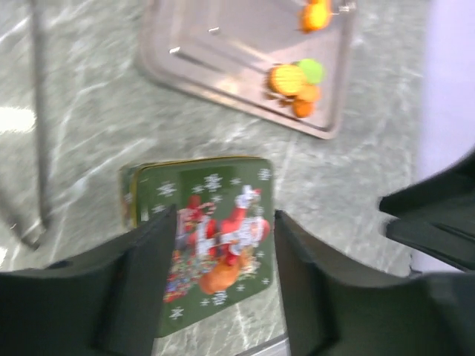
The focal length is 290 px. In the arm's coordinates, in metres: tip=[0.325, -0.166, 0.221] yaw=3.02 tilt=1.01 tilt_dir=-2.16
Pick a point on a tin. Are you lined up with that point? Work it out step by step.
Tin: at (215, 178)
Going straight down, the gripper lands at: (142, 195)
Gap right in the picture ≈ 0.077 m
Gap up in the picture ≈ 0.015 m
Picture right, in the arm's axes = (cos(yaw), sin(yaw)) = (cos(3.02), sin(3.02)) = (-0.993, 0.121)
Picture up, in the arm's axes = (-sin(yaw), cos(yaw)) = (-0.121, -0.993)
Move = gap right × picture right + gap up × picture up = 0.077 × (-0.993, 0.121) + 0.015 × (-0.121, -0.993) = (-0.078, -0.006) m
Goal = tip + move = (0.325, -0.166) + (-0.078, -0.006) = (0.247, -0.172) m
Length of the move = √((-0.078)² + (-0.006)²) = 0.078 m
Lined up (within 0.02 m)? 0.078 ≥ 0.02, so no
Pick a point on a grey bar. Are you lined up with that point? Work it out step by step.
Grey bar: at (37, 126)
Going straight down, the gripper lands at: (142, 195)
Gap right in the picture ≈ -0.079 m
Gap up in the picture ≈ 0.063 m
Picture right, in the arm's axes = (cos(yaw), sin(yaw)) = (cos(3.02), sin(3.02)) = (-0.993, 0.121)
Picture up, in the arm's axes = (-sin(yaw), cos(yaw)) = (-0.121, -0.993)
Move = gap right × picture right + gap up × picture up = -0.079 × (-0.993, 0.121) + 0.063 × (-0.121, -0.993) = (0.071, -0.072) m
Goal = tip + move = (0.325, -0.166) + (0.071, -0.072) = (0.396, -0.238) m
Length of the move = √(0.071² + (-0.072)²) = 0.101 m
Lined up (within 0.02 m)? 0.101 ≥ 0.02, so no
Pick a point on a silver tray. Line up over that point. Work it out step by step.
Silver tray: at (223, 52)
Going straight down, the gripper lands at: (142, 195)
Gap right in the picture ≈ 0.119 m
Gap up in the picture ≈ 0.177 m
Picture right, in the arm's axes = (cos(yaw), sin(yaw)) = (cos(3.02), sin(3.02)) = (-0.993, 0.121)
Picture up, in the arm's axes = (-sin(yaw), cos(yaw)) = (-0.121, -0.993)
Move = gap right × picture right + gap up × picture up = 0.119 × (-0.993, 0.121) + 0.177 × (-0.121, -0.993) = (-0.140, -0.161) m
Goal = tip + move = (0.325, -0.166) + (-0.140, -0.161) = (0.185, -0.327) m
Length of the move = √((-0.140)² + (-0.161)²) = 0.213 m
Already lined up (within 0.02 m)? 0.213 ≥ 0.02, so no
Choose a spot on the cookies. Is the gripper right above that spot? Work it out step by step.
Cookies: at (288, 78)
Going straight down, the gripper lands at: (142, 195)
Gap right in the picture ≈ 0.217 m
Gap up in the picture ≈ 0.156 m
Picture right, in the arm's axes = (cos(yaw), sin(yaw)) = (cos(3.02), sin(3.02)) = (-0.993, 0.121)
Picture up, in the arm's axes = (-sin(yaw), cos(yaw)) = (-0.121, -0.993)
Move = gap right × picture right + gap up × picture up = 0.217 × (-0.993, 0.121) + 0.156 × (-0.121, -0.993) = (-0.234, -0.129) m
Goal = tip + move = (0.325, -0.166) + (-0.234, -0.129) = (0.091, -0.295) m
Length of the move = √((-0.234)² + (-0.129)²) = 0.267 m
Lined up (within 0.02 m)? 0.267 ≥ 0.02, so no
